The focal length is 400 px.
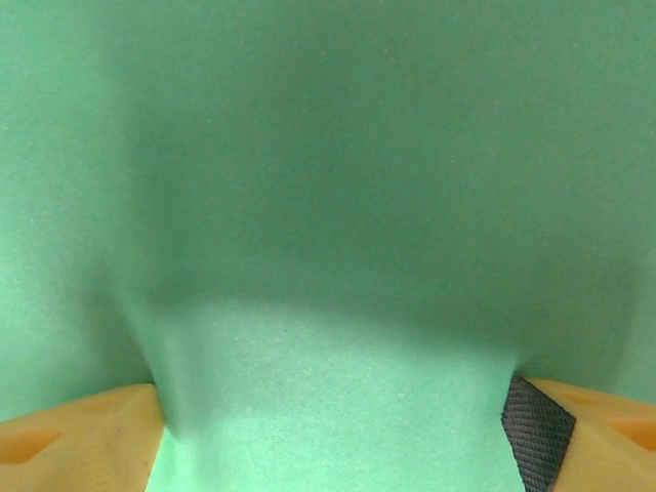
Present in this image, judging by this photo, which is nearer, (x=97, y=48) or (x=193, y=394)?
(x=97, y=48)

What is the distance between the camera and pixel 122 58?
0.062 metres

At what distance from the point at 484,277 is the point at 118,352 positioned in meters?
0.078

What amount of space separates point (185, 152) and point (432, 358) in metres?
0.064

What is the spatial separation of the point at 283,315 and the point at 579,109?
65mm

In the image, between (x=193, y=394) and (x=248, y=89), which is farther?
(x=193, y=394)

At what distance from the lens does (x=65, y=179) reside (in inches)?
2.76

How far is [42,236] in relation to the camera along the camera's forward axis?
0.244ft

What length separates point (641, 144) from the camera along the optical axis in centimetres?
6.8

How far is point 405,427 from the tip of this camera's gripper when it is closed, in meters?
0.018

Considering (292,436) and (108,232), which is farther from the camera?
(292,436)

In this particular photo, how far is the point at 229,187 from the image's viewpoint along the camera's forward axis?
0.071 metres

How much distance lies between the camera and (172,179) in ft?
0.230

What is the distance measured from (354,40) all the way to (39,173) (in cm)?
5.9

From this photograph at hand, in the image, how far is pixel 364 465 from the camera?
0.326 feet

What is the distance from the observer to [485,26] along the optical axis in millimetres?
60

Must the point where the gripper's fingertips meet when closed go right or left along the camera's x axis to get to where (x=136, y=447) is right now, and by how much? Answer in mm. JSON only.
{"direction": "left", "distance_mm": 41}

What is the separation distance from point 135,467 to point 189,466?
0.022m

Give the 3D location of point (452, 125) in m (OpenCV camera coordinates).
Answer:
(0.020, -0.020, 0.066)

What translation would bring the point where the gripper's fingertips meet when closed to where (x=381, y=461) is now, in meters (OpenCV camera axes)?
(0.011, 0.018, 0.006)

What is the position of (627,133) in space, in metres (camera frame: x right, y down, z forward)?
(0.050, -0.019, 0.067)

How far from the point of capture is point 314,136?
6.7 centimetres

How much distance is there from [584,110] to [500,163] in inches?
0.61

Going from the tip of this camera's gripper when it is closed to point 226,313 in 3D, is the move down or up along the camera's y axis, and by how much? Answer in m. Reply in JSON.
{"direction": "up", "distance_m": 0.022}

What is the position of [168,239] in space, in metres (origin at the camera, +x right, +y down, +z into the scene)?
(-0.030, -0.001, 0.075)
